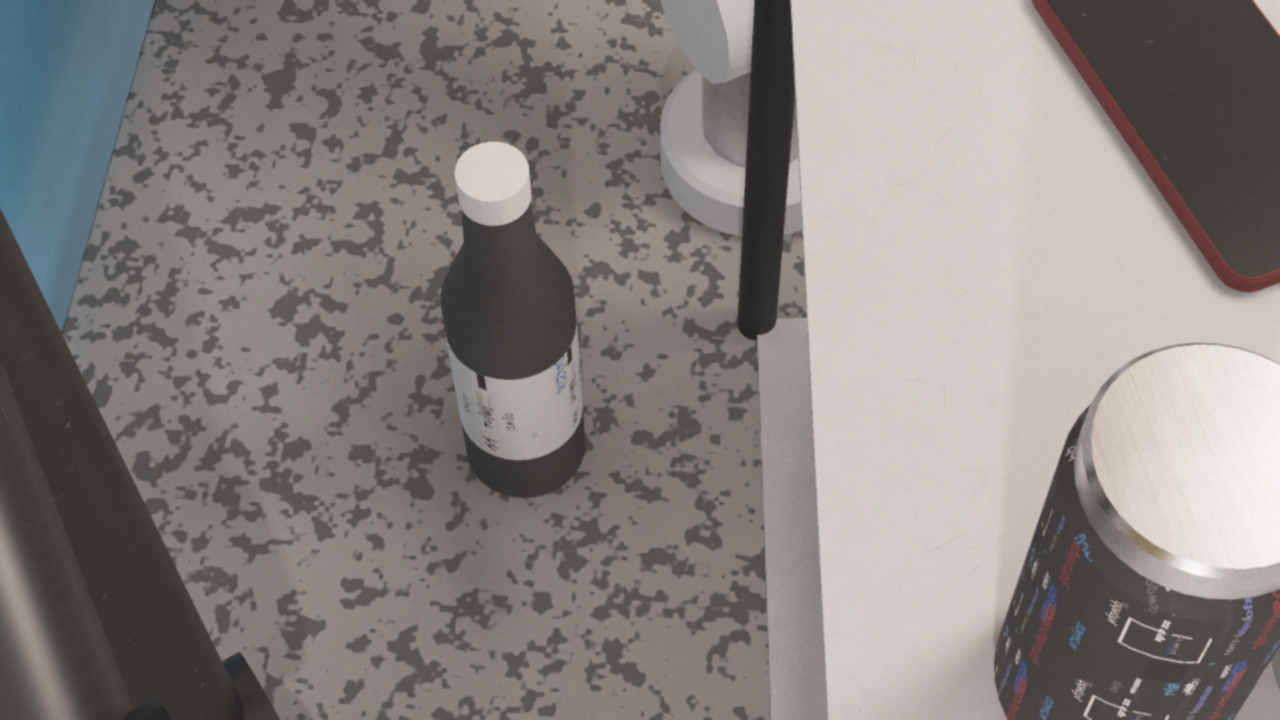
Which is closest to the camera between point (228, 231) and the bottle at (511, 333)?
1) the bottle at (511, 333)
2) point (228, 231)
1

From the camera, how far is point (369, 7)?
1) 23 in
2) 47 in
2

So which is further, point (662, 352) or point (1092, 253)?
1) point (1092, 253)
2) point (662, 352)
2

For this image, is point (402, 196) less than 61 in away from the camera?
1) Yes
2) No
1

